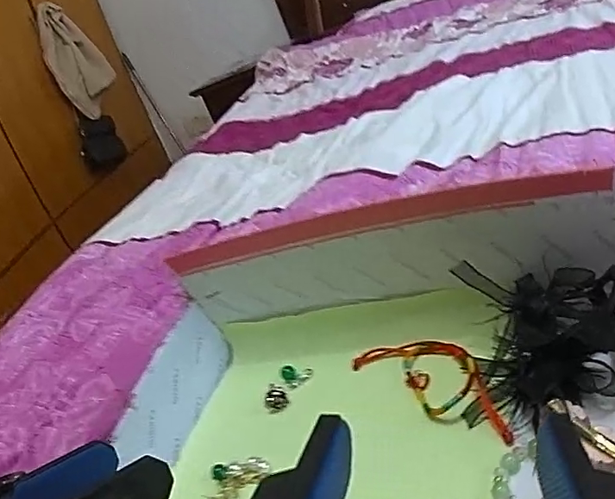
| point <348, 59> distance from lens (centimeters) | 123.6 |
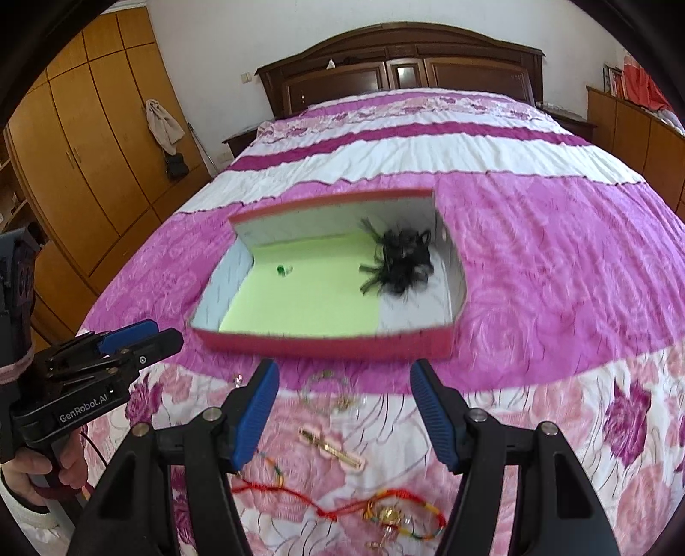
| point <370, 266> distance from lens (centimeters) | 31.2 |
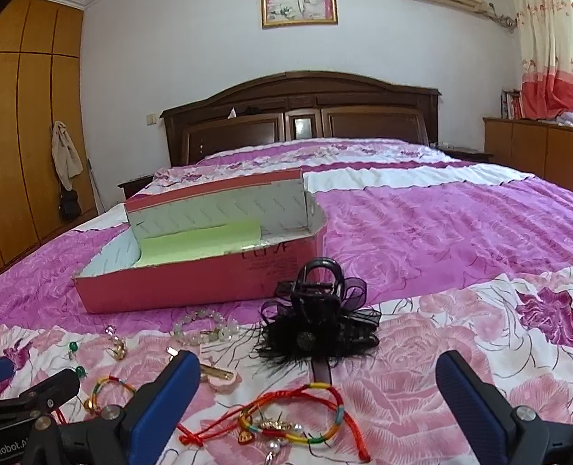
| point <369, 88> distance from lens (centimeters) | 181.7 |
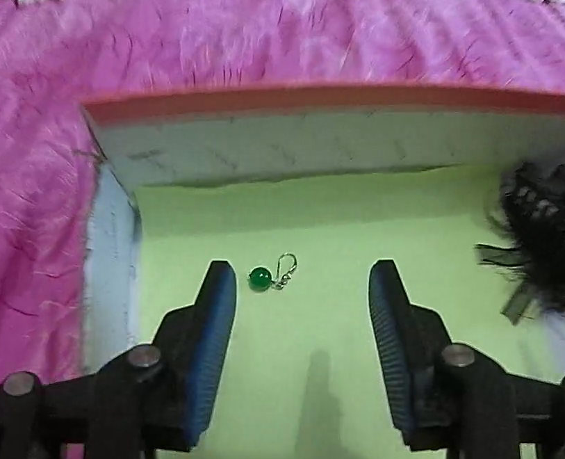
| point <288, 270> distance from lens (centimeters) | 19.7 |
